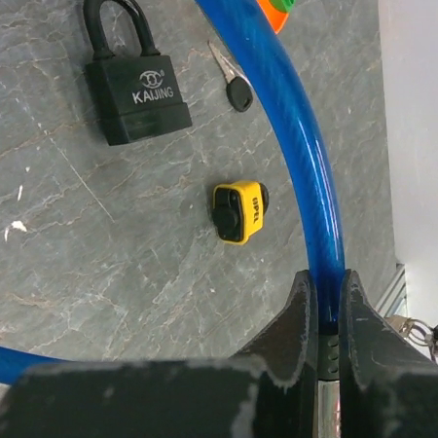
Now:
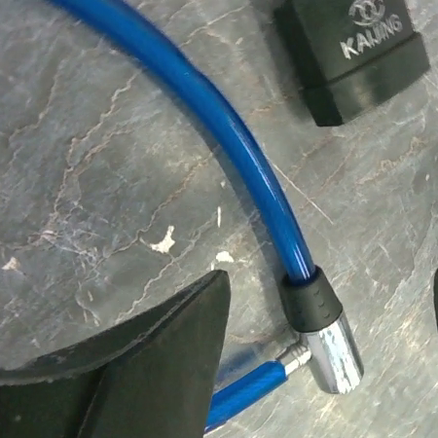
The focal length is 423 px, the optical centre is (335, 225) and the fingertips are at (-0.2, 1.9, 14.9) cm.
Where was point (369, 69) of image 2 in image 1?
[149, 113]
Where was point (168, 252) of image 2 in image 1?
out of view
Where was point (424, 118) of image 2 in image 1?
[190, 164]
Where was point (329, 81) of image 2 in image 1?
[120, 114]
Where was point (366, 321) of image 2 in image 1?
[136, 310]
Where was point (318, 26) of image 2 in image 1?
[117, 78]
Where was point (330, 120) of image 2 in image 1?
[119, 139]
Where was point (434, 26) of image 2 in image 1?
[198, 107]
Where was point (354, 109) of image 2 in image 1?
[137, 134]
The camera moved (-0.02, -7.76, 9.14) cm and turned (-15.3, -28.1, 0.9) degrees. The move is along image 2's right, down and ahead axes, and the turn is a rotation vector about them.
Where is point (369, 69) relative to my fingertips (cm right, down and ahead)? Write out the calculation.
Same point in image 1: (149, 113)
Lens distortion: small
With the camera's turn undone = (149, 113) rotated by (15.3, 28.1, -0.9) degrees = (358, -4)
Parallax in y = -4 - 69 = -73 px
Pixels from centre = -4 - 225 = -229 px
Depth = (focal length * move down - pixels from centre * move ahead) / parallax = (423 * (-7.76) - (-229) * 9.14) / (-73) = (-3282.48 - (-2093.06)) / (-73) = -1189.42 / (-73) = 16.3 cm
Right of the camera = (x - centre x) * depth / focal length = (369 - 335) * 16.3 / 423 = 1.3 cm
Down from the camera = (y - centre y) * depth / focal length = (69 - 225) * 16.3 / 423 = -6.0 cm
From the fingertips = (right, down, depth) - fingertips = (1.3, -6.0, 16.3) - (-0.2, 1.9, 14.9) = (1.5, -7.9, 1.4) cm
Between the fingers? no
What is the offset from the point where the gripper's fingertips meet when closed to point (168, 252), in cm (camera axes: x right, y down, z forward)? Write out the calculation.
Same point in image 1: out of view, so can't triangulate
Depth: about 15.8 cm
Right of the camera = (x - centre x) * depth / focal length = (168 - 335) * 15.8 / 423 = -6.2 cm
Down from the camera = (y - centre y) * depth / focal length = (252 - 225) * 15.8 / 423 = 1.0 cm
From the fingertips = (right, down, depth) - fingertips = (-6.2, 1.0, 15.8) - (-0.2, 1.9, 14.9) = (-6.0, -0.9, 0.9) cm
Between the fingers? no
